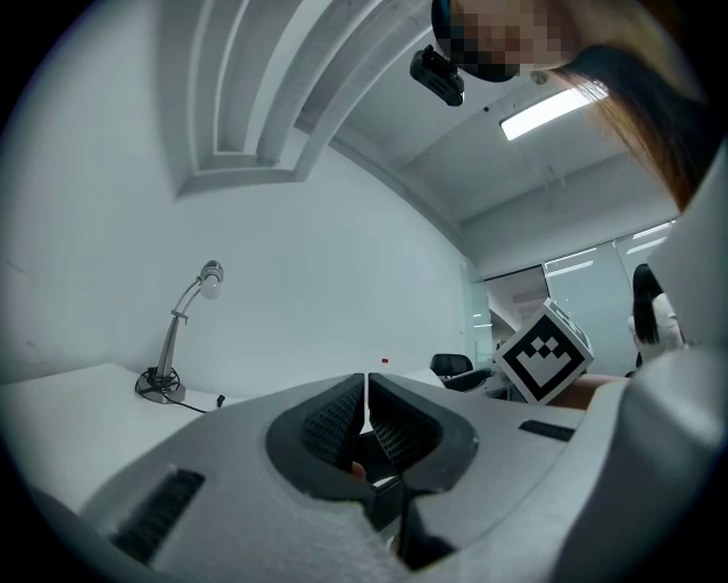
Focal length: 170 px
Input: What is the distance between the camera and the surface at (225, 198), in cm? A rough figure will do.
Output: It's 61 cm away.
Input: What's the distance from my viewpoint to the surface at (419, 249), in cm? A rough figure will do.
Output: Somewhere near 148 cm.
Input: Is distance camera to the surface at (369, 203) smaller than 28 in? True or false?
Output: False.
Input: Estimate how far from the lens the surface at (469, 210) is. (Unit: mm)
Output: 2612 mm from the camera.
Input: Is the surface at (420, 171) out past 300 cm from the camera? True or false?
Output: False.
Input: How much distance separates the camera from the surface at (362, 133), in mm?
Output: The camera is 1617 mm from the surface at (362, 133).
